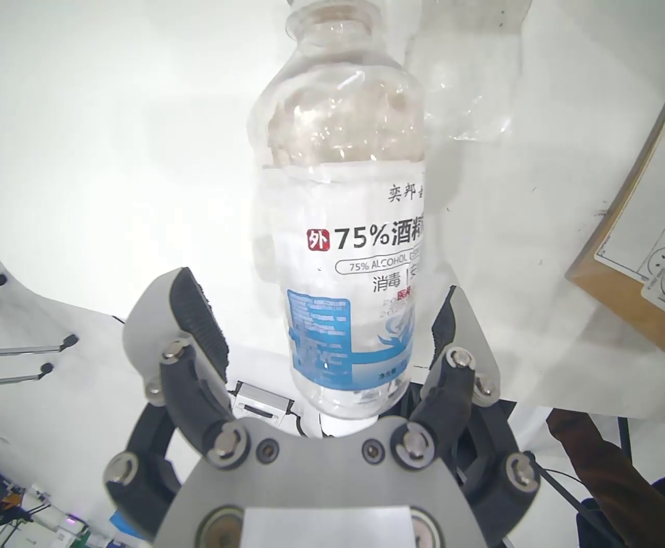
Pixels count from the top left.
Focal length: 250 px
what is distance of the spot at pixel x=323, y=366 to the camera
around 104 millimeters
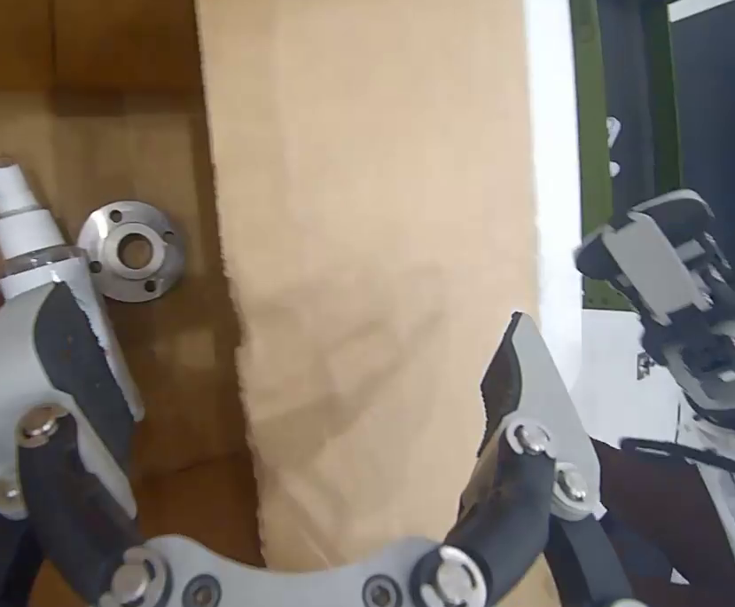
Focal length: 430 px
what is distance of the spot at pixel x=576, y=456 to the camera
around 90 millimeters
